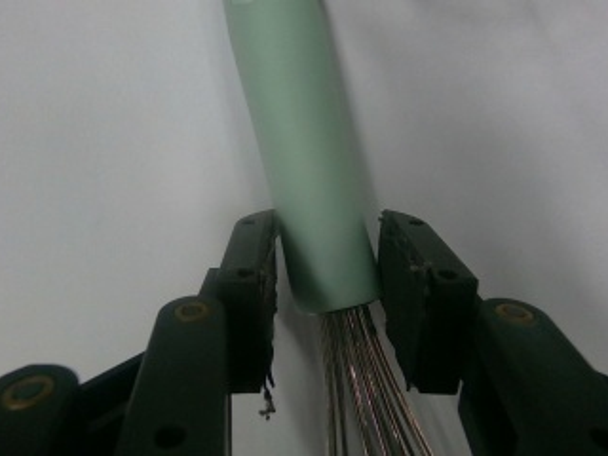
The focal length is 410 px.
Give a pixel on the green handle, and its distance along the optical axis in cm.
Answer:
(306, 143), 9.2 cm

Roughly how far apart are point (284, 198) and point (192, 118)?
1.91 inches

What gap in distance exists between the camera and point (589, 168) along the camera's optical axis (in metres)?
0.123

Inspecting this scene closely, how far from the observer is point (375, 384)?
9.2 centimetres

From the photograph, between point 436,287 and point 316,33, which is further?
point 316,33

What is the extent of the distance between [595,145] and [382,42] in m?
0.069

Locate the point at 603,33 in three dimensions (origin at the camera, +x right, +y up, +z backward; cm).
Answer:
(8.8, 5.7, -12.4)

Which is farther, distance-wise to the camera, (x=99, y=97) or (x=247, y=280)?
(x=99, y=97)

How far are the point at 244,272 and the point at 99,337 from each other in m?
0.072

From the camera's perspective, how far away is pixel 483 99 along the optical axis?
0.123 meters

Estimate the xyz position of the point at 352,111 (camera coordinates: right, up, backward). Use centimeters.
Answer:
(1.4, 3.5, -12.3)

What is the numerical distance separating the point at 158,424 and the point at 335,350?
5.3cm

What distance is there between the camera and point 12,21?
0.124 m

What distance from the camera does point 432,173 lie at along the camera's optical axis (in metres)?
0.123

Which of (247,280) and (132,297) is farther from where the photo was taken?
(132,297)

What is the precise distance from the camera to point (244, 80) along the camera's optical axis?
0.334 ft

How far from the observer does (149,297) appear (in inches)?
4.80

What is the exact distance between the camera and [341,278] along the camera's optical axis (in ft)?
0.304
